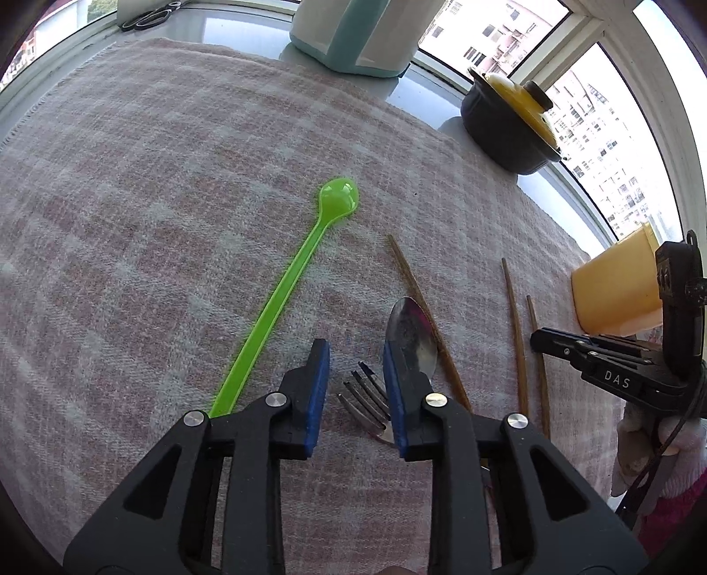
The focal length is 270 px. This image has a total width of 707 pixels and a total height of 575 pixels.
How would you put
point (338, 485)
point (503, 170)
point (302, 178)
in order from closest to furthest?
point (338, 485) < point (302, 178) < point (503, 170)

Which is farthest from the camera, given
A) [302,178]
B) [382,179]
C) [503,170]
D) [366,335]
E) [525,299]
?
[503,170]

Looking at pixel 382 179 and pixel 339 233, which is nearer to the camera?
pixel 339 233

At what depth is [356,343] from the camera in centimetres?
13.6

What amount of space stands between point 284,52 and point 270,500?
0.37 meters

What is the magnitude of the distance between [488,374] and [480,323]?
0.04m

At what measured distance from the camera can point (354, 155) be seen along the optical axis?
18.9 cm

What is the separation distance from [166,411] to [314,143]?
0.19 m

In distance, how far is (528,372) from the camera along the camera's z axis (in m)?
0.18

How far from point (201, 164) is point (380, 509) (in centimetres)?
22.1

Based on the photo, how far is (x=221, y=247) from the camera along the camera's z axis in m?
0.13

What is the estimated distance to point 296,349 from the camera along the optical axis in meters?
0.12

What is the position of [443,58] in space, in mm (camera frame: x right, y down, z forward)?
(167, -413, 365)

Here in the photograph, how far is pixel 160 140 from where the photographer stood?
131mm

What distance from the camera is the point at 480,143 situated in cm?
30.2

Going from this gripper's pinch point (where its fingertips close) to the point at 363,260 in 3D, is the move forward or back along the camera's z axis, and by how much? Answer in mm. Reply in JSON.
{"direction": "forward", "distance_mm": 26}

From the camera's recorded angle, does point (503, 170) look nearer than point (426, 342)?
No

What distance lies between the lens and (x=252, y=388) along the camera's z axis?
0.355 feet

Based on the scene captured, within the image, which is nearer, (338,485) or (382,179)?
(338,485)

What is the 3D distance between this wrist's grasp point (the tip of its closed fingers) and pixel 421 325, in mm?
39

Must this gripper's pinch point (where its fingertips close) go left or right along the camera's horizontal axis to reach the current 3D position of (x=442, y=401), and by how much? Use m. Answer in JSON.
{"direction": "right", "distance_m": 0.027}

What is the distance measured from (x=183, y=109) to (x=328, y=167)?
0.13 m

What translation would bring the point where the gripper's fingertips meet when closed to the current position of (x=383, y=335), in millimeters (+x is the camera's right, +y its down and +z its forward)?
(16, -5, 13)

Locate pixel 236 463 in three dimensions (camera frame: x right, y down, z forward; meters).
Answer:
(-0.028, 0.044, 0.050)

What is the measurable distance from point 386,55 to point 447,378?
0.33 meters

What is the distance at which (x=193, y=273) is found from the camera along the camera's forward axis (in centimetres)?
11.6

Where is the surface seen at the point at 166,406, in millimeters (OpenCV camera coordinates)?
(-82, 56, 88)
